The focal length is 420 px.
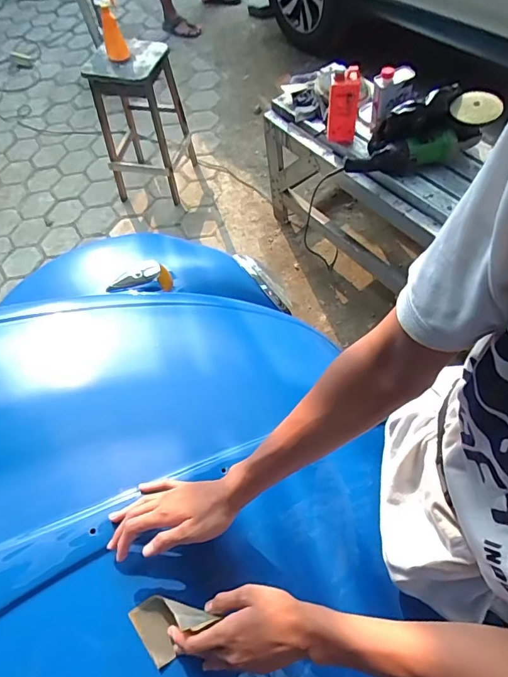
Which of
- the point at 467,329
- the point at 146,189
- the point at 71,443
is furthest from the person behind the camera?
the point at 146,189

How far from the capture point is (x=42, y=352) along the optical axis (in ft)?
2.315

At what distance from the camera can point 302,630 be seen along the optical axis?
39.9cm

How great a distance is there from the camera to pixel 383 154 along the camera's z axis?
126.6cm

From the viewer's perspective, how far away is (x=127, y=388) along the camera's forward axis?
67.0 centimetres

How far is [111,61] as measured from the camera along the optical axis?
1.660 metres

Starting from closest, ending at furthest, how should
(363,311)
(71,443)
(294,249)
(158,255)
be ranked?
(71,443) → (158,255) → (363,311) → (294,249)

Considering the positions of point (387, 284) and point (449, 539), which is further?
point (387, 284)

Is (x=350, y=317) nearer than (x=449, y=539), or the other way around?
(x=449, y=539)

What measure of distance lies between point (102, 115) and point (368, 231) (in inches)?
50.28

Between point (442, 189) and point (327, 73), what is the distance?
23.62 inches

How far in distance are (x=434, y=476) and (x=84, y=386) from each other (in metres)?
0.530

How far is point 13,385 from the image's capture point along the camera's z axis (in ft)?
2.159

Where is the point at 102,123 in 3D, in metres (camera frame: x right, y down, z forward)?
(-0.677, -0.956, 1.958)

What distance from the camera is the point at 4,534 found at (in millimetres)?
506

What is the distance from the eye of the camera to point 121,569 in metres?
0.494

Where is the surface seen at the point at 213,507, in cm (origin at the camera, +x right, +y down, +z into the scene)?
(-4.7, 19.7, 46.9)

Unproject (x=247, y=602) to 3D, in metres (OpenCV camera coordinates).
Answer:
(-0.007, 0.284, 0.425)

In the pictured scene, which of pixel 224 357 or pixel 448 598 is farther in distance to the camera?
pixel 224 357

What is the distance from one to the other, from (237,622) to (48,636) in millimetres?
221

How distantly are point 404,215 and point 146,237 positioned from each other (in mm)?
763

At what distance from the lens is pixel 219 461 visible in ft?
1.960

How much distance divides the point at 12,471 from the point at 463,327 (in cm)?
57.4
